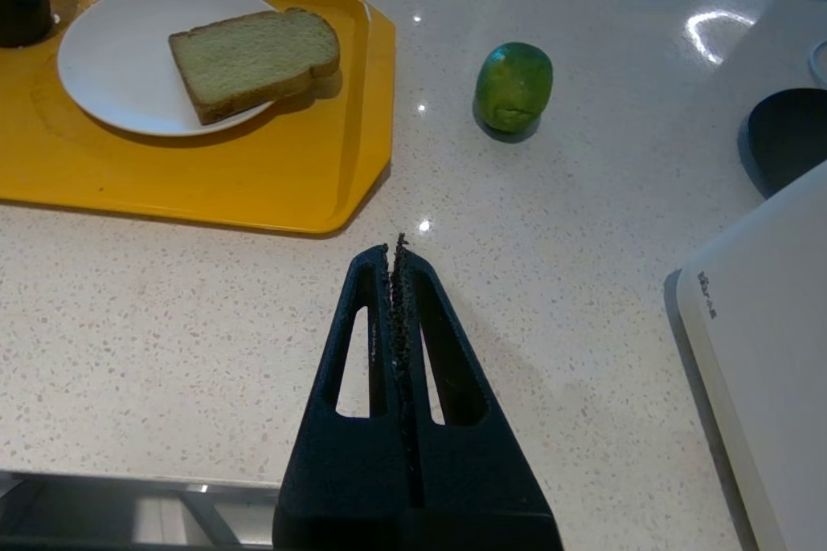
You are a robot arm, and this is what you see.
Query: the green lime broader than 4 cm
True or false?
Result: True.
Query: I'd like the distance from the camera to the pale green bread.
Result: 42.4 cm.
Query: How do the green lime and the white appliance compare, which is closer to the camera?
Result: The white appliance.
